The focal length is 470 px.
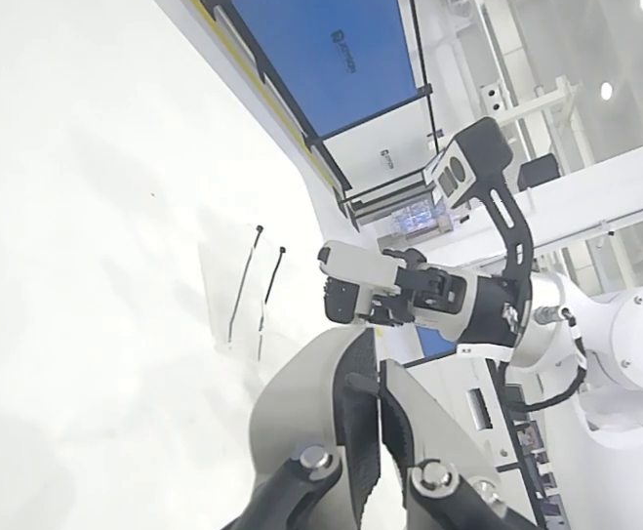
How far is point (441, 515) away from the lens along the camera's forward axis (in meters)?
0.072

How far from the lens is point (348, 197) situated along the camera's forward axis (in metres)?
4.122

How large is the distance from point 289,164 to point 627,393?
0.547 m

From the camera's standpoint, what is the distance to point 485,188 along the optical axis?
0.302 m

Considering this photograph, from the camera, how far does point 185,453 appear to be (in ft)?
0.797

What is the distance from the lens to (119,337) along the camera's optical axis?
24.1 cm

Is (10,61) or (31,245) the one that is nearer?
(31,245)

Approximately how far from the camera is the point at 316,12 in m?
2.537

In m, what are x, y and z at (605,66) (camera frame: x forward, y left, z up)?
(4.465, -2.788, 1.911)

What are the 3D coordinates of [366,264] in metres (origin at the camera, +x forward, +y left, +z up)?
(0.300, -0.031, -0.001)

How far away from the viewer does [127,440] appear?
0.213 meters

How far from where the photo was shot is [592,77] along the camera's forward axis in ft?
15.169

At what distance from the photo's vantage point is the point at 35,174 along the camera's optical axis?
0.245 meters

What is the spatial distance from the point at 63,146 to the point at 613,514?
426 millimetres

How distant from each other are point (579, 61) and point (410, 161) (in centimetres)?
246.2

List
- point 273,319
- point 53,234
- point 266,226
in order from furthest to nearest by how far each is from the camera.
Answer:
point 266,226 > point 273,319 > point 53,234

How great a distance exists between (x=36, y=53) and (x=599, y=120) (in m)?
5.432

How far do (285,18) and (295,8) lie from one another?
0.224 ft

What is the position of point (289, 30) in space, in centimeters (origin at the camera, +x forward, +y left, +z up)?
(260.5, 14.2, 116.6)

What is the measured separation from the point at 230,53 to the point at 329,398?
2.668 metres

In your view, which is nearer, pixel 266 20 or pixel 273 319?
pixel 273 319

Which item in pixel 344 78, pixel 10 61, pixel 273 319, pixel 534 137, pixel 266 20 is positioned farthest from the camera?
pixel 534 137

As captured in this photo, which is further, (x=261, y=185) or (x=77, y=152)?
(x=261, y=185)
